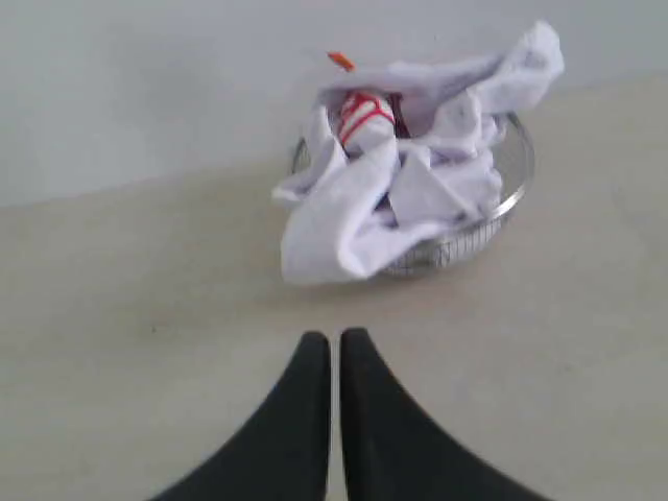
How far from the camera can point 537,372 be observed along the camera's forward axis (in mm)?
322

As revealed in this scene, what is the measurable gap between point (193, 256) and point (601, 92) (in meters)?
0.507

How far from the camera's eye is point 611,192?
17.72 inches

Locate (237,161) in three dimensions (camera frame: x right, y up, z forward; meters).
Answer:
(-0.127, 0.091, 0.688)

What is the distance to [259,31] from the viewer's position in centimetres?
58.5

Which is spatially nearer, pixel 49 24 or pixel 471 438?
pixel 471 438

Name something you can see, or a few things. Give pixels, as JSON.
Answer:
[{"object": "round wire-mesh basket", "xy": [519, 173]}, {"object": "small orange tag", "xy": [340, 62]}, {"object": "white T-shirt", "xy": [355, 209]}]

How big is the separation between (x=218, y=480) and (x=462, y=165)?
382 mm

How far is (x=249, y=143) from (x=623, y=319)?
48.8 centimetres

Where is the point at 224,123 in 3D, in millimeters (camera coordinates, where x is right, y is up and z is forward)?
(-138, 136, 663)

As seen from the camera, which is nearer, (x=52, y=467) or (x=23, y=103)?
(x=52, y=467)

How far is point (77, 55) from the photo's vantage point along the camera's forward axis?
0.600 m

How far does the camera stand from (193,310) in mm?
465

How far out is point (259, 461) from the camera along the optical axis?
68mm

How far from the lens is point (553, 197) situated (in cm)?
46.5

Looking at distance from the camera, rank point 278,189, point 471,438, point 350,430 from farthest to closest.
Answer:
1. point 278,189
2. point 471,438
3. point 350,430

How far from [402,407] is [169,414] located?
0.331m

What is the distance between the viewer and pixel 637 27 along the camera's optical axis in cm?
57.4
